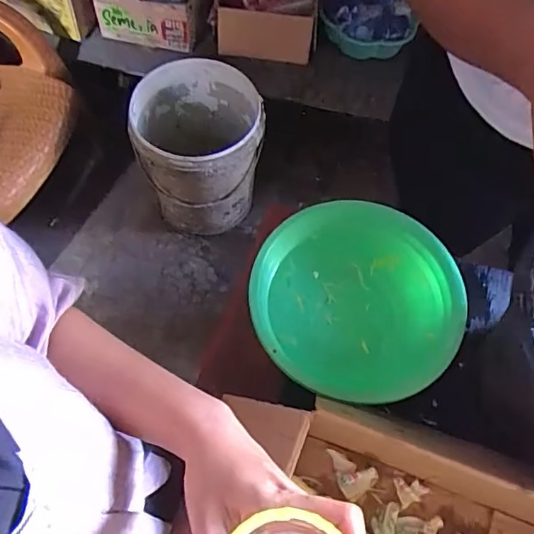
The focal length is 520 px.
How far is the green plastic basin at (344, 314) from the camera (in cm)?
59.4
